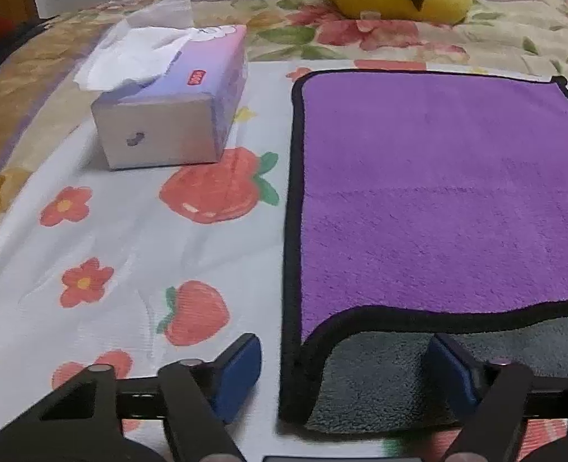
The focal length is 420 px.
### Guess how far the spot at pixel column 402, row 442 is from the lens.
Approx. 5.6 inches.

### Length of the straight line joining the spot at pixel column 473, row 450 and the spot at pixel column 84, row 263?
Approx. 8.8 inches.

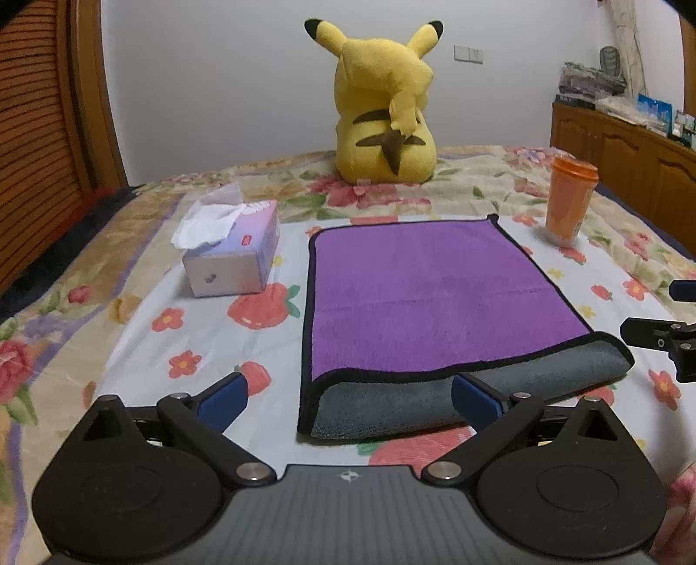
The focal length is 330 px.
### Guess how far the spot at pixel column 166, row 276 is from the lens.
Approx. 15.1 inches.

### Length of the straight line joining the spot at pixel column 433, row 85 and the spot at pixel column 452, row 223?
Approx. 54.1 inches.

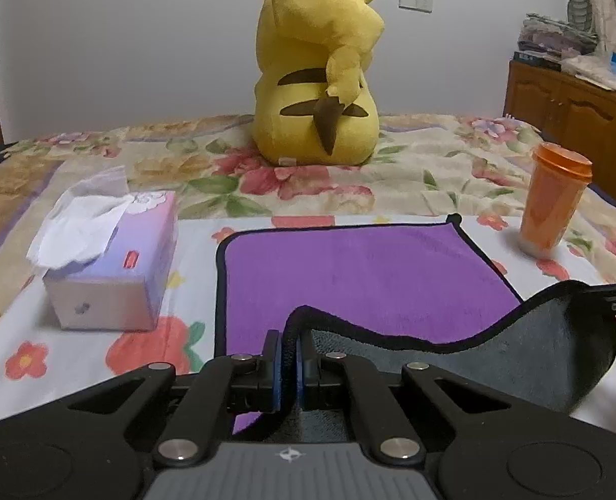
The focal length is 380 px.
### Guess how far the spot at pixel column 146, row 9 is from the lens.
Approx. 47.2 inches.

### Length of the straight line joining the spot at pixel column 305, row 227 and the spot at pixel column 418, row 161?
Approx. 14.9 inches.

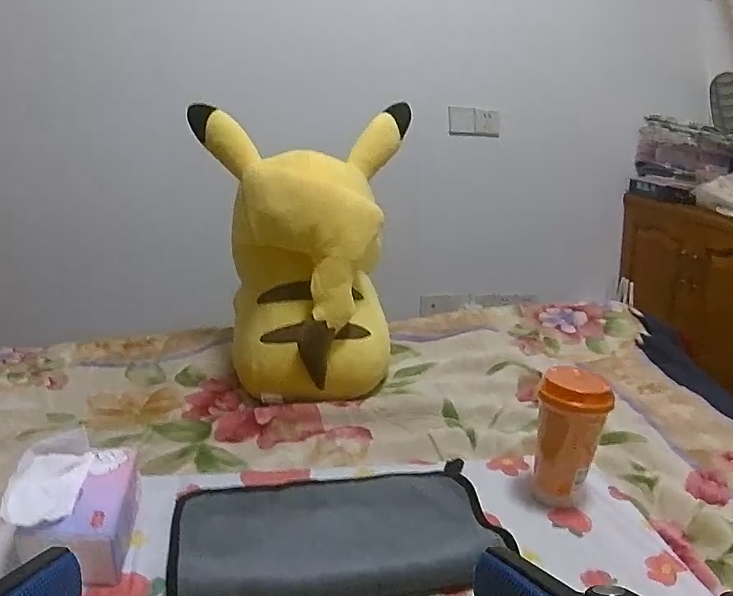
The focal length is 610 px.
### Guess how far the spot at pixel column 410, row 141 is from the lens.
Approx. 72.8 inches.

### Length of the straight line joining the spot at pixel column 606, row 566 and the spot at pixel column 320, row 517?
Approx. 10.9 inches.

